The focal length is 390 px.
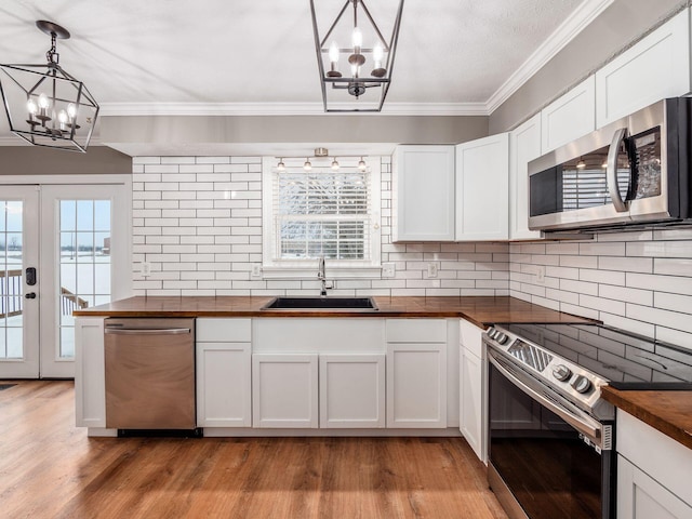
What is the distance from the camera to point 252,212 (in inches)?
131

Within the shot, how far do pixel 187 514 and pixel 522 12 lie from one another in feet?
9.75

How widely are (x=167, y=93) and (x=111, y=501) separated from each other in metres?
2.55

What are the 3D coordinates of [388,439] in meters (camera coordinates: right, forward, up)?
(0.29, 2.66, -1.23)

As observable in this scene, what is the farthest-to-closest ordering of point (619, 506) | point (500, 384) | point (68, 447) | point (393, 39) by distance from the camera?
point (68, 447), point (500, 384), point (393, 39), point (619, 506)

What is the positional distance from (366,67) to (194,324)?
2030 mm

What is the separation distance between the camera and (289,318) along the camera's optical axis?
2615 mm

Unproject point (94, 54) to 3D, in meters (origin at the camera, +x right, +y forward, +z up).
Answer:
(-1.46, 2.25, 1.19)

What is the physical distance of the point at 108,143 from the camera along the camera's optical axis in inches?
118

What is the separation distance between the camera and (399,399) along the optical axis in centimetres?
261

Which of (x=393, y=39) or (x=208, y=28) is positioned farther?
(x=208, y=28)

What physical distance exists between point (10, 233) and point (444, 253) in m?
4.19

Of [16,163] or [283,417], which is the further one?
[16,163]

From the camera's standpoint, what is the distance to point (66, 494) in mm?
2062

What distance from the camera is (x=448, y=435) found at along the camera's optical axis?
268 centimetres

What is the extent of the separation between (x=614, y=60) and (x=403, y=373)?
6.62ft

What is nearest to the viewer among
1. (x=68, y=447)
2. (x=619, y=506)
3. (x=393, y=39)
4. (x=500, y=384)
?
(x=619, y=506)

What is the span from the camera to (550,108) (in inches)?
82.3

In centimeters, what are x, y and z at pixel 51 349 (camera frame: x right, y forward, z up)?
(-288, 380, -88)

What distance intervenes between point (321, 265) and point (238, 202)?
2.97 feet

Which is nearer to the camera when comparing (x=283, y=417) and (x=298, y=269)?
(x=283, y=417)

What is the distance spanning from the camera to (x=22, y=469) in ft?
7.52

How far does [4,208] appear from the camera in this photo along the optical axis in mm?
3816
